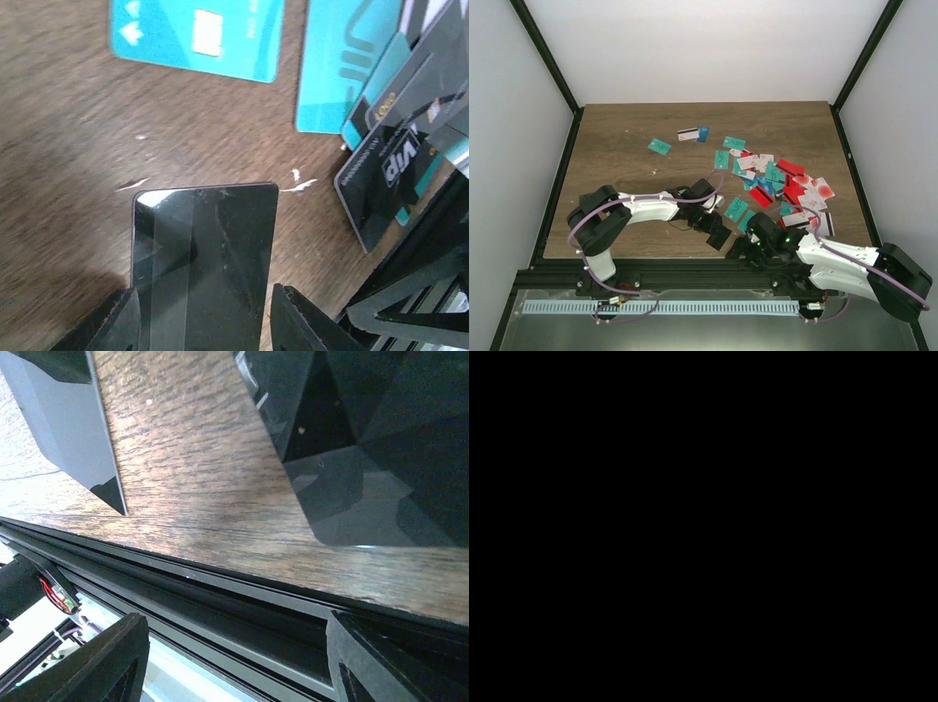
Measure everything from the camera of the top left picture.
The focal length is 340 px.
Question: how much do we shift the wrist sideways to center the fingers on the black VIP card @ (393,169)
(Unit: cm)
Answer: Right: 9 cm.

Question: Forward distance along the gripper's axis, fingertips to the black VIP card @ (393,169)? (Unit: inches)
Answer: Approx. 3 in.

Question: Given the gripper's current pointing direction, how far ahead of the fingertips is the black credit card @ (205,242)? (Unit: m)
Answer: Approx. 0.02 m.

